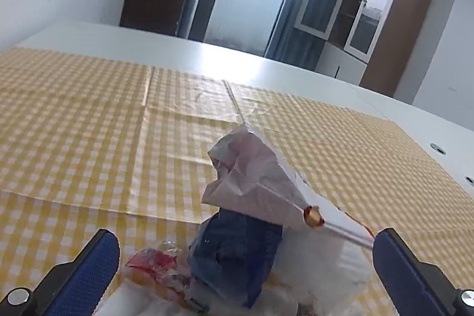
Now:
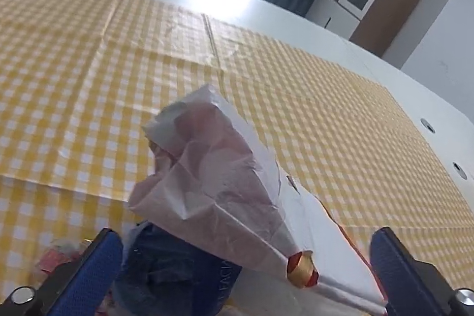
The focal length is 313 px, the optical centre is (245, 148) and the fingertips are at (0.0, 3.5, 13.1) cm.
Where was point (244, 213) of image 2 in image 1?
[275, 187]
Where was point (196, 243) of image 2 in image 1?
[249, 211]
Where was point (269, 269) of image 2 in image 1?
[292, 221]
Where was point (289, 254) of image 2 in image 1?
[304, 207]
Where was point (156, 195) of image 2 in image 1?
[222, 187]
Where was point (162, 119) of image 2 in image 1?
[220, 145]
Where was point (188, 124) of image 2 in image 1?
[236, 145]
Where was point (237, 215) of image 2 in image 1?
[271, 188]
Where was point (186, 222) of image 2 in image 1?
[242, 197]
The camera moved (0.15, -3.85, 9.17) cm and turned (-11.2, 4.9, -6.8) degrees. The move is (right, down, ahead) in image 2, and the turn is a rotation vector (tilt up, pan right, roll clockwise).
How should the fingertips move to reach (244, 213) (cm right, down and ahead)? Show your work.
Match in image 1: (275, 187)
Lens distortion: small
Corrected for the turn = (275, 187) rotated by (11.2, -4.9, 6.8) degrees = (247, 127)
Shift in y = 127 - 213 = -86 px
Pixels from centre = 127 - 148 = -21 px
Depth = (focal length * move down - pixels from centre * move ahead) / shift = (313 * (-3.85) - (-21) * 9.17) / (-86) = (-1205.05 - (-192.57)) / (-86) = -1012.48 / (-86) = 11.8 cm
Right of the camera = (x - centre x) * depth / focal length = (244 - 245) * 11.8 / 313 = 0.0 cm
Down from the camera = (y - centre y) * depth / focal length = (213 - 148) * 11.8 / 313 = 2.5 cm
Offset = (right, down, depth) - fingertips = (0.0, 2.5, 11.8) - (0.0, 3.5, 13.1) = (0.0, -1.0, -1.3) cm
Between the fingers? maybe
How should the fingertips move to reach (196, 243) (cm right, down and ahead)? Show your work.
Match in image 1: (249, 211)
Lens distortion: small
Corrected for the turn = (249, 211) rotated by (11.2, -4.9, 6.8) degrees = (219, 148)
Shift in y = 148 - 243 = -95 px
Pixels from centre = 148 - 148 = 0 px
Depth = (focal length * move down - pixels from centre * move ahead) / shift = (313 * (-3.85) - 0 * 9.17) / (-95) = (-1205.05 - 0) / (-95) = -1205.05 / (-95) = 12.7 cm
Right of the camera: about -2.1 cm
Down from the camera: about 4.0 cm
Offset = (right, down, depth) - fingertips = (-2.1, 4.0, 12.7) - (0.0, 3.5, 13.1) = (-2.1, 0.5, -0.4) cm
Between the fingers? maybe
